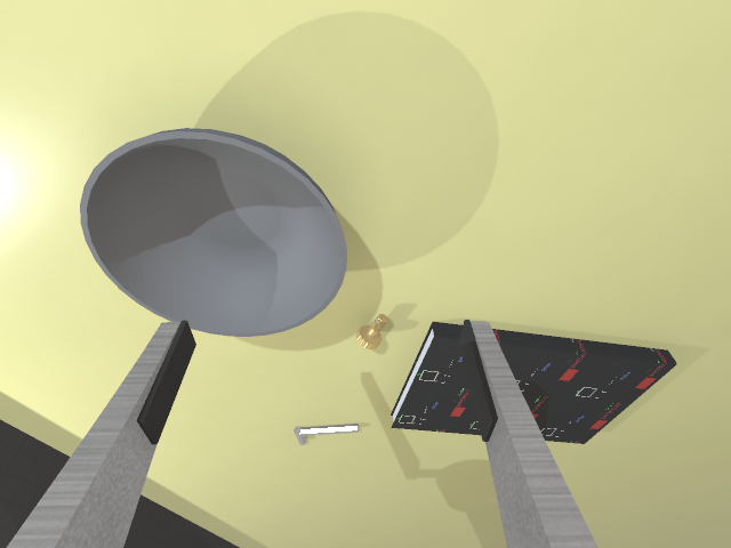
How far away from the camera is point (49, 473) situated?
0.55 meters

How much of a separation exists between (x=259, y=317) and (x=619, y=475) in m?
0.51

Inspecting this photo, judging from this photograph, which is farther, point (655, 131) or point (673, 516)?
point (673, 516)

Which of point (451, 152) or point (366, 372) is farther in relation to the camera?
point (366, 372)

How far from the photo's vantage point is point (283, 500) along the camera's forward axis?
0.56 metres

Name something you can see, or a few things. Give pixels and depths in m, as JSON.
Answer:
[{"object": "bowl", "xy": [214, 232], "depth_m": 0.252}, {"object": "hex key", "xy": [323, 430], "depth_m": 0.416}, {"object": "bolt", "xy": [371, 333], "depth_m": 0.305}, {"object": "book", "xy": [546, 376], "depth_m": 0.342}]

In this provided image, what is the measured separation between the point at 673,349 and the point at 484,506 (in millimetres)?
365

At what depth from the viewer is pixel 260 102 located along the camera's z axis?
20.5cm

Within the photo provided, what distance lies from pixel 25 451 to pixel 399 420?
494 mm

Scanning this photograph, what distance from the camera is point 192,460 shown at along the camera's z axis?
0.47 metres

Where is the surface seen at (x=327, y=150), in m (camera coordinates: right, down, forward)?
(-0.021, -0.067, 0.222)

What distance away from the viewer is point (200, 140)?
200 mm

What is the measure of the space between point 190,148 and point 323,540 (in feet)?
2.25

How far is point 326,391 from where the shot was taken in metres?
0.38

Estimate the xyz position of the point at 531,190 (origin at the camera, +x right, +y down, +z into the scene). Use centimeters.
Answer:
(9.7, -4.9, 24.0)

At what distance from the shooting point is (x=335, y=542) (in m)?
0.68

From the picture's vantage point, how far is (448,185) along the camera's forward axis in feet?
0.78

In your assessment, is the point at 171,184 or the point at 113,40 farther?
the point at 171,184
